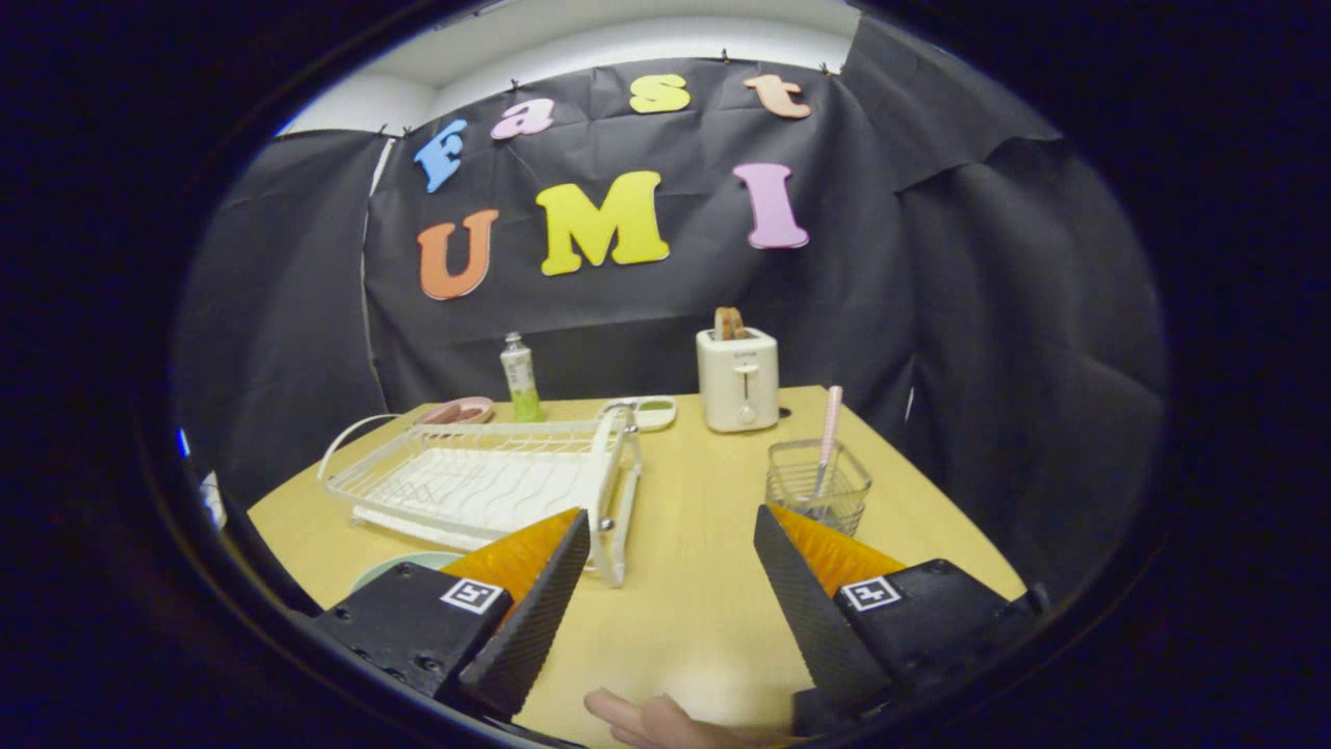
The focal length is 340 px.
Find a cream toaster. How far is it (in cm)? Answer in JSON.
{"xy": [737, 377], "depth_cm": 54.3}
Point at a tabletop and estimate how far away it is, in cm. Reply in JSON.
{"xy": [686, 614], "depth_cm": 20.2}
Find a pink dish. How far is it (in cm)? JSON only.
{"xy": [458, 411], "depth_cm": 72.4}
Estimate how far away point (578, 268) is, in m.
0.818
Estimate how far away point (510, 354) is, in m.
0.613
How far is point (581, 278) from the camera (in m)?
0.824
